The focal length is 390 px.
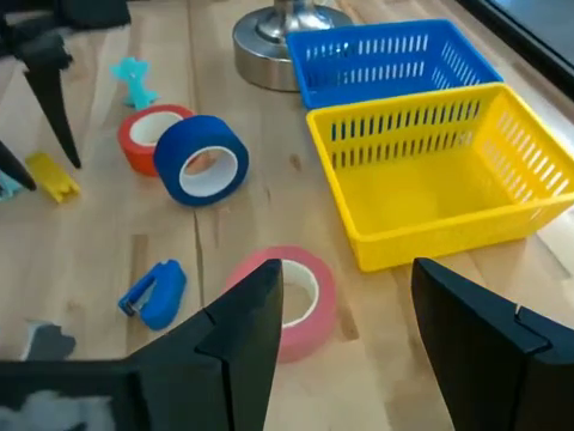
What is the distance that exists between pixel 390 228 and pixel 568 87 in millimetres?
257

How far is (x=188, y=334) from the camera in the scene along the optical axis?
0.220ft

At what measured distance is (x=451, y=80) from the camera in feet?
1.114

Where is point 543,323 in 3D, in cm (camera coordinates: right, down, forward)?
(4.7, 2.0, 6.7)

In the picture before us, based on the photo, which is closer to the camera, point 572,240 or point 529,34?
point 572,240

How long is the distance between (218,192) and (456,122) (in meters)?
0.188

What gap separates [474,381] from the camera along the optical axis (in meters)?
0.074

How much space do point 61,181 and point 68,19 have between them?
0.385ft

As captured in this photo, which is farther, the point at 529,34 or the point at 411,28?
the point at 529,34

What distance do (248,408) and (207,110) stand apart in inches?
13.17

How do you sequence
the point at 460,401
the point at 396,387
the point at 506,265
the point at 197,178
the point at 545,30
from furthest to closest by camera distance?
the point at 545,30, the point at 197,178, the point at 506,265, the point at 396,387, the point at 460,401

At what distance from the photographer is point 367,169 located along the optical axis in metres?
0.303

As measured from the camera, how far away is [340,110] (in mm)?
265

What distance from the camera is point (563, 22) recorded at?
226.1 cm

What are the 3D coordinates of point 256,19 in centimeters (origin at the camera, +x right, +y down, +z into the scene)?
(-3.1, -20.4, 40.9)

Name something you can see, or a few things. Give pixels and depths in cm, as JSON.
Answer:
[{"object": "pink tape roll", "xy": [292, 298], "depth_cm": 24.1}]

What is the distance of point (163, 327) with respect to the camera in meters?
0.233

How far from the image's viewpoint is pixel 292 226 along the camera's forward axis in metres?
0.277
